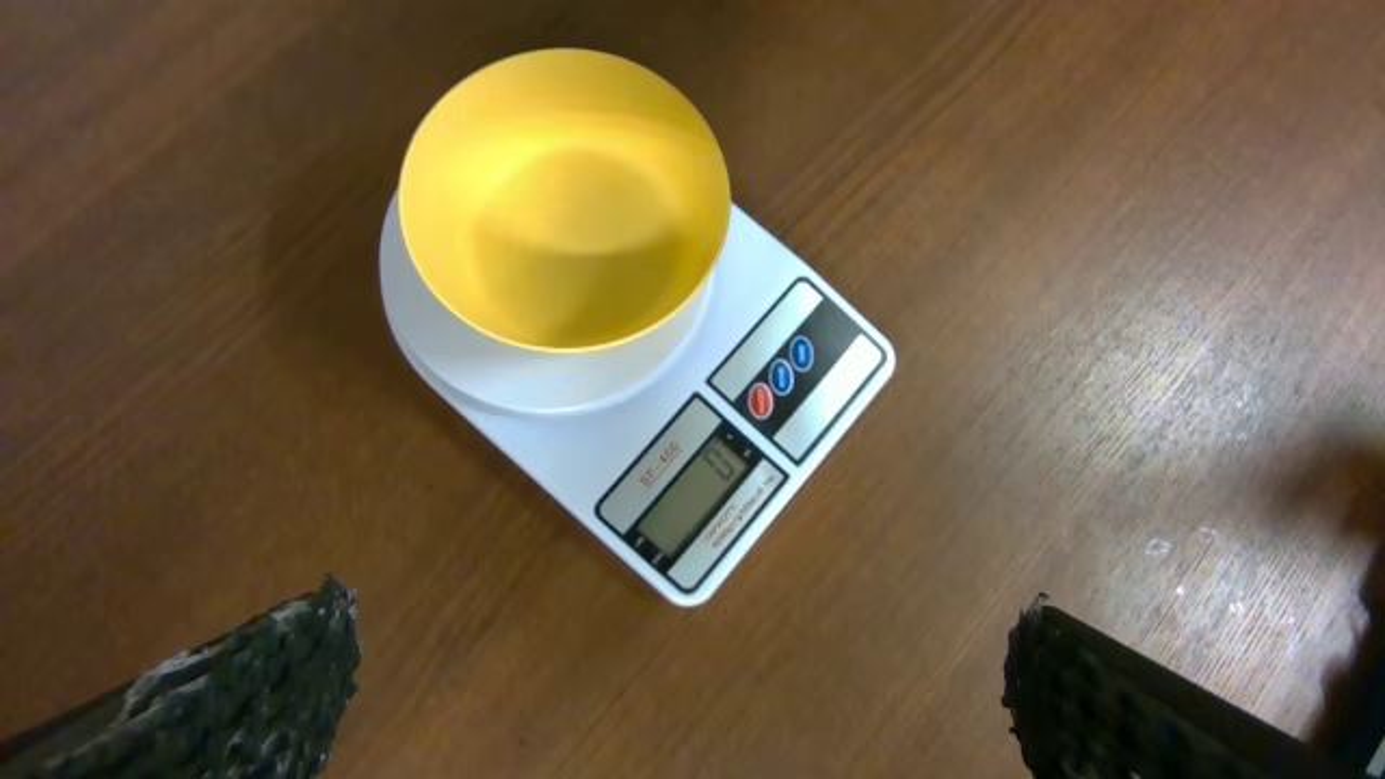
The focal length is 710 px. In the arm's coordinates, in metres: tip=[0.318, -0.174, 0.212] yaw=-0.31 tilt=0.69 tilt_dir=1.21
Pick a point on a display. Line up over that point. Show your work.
Display: at (708, 477)
Going straight down, the gripper lands at: (670, 581)
Error right in the image ~ 0.016 m
Error up in the image ~ 0.044 m
Image right, in the arm's axes = (cos(yaw), sin(yaw)) = (cos(-0.31), sin(-0.31)) = (0.952, -0.305)
Image up, in the arm's axes = (-sin(yaw), cos(yaw)) = (0.305, 0.952)
Move = error right * image right + error up * image up = 0.016 * (0.952, -0.305) + 0.044 * (0.305, 0.952) = (0.029, 0.037) m
New position = tip + move = (0.318, -0.174) + (0.029, 0.037) = (0.347, -0.137) m
Distance to move = sqrt(0.029**2 + 0.037**2) = 0.047 m
Lined up before moving (within 0.02 m)? 0.047 >= 0.02, so no
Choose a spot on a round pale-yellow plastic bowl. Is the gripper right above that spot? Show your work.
Round pale-yellow plastic bowl: at (565, 182)
Going straight down, the gripper lands at: (670, 581)
Error right in the image ~ -0.048 m
Error up in the image ~ 0.165 m
Image right, in the arm's axes = (cos(yaw), sin(yaw)) = (cos(-0.31), sin(-0.31)) = (0.952, -0.305)
Image up, in the arm's axes = (-sin(yaw), cos(yaw)) = (0.305, 0.952)
Move = error right * image right + error up * image up = -0.048 * (0.952, -0.305) + 0.165 * (0.305, 0.952) = (0.005, 0.172) m
New position = tip + move = (0.318, -0.174) + (0.005, 0.172) = (0.323, -0.002) m
Distance to move = sqrt(0.005**2 + 0.172**2) = 0.172 m
Lined up (within 0.02 m)? 0.172 >= 0.02, so no
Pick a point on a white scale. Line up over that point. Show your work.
White scale: at (671, 431)
Going straight down, the gripper lands at: (670, 581)
Error right in the image ~ 0.000 m
Error up in the image ~ 0.063 m
Image right, in the arm's axes = (cos(yaw), sin(yaw)) = (cos(-0.31), sin(-0.31)) = (0.952, -0.305)
Image up, in the arm's axes = (-sin(yaw), cos(yaw)) = (0.305, 0.952)
Move = error right * image right + error up * image up = 0.000 * (0.952, -0.305) + 0.063 * (0.305, 0.952) = (0.019, 0.060) m
New position = tip + move = (0.318, -0.174) + (0.019, 0.060) = (0.337, -0.114) m
Distance to move = sqrt(0.019**2 + 0.060**2) = 0.063 m
Lined up before moving (within 0.02 m)? 0.063 >= 0.02, so no
